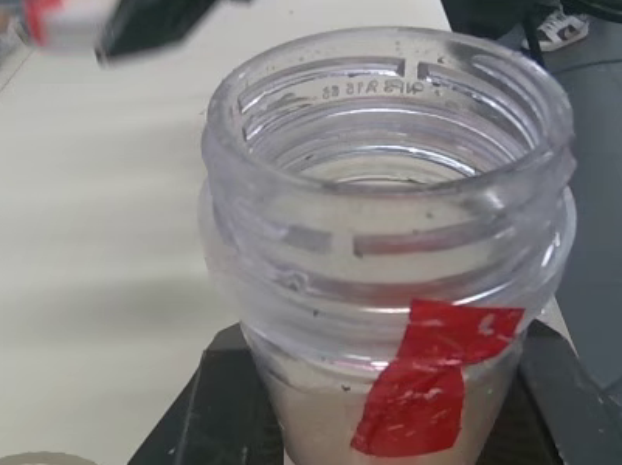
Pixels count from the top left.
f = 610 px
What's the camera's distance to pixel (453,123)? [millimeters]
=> 75 mm
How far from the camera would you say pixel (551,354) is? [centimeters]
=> 6.8 cm
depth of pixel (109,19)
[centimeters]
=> 18.7 cm
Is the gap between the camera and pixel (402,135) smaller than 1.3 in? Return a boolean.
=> False
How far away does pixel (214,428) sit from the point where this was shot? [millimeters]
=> 61 mm
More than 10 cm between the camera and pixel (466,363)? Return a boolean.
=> False
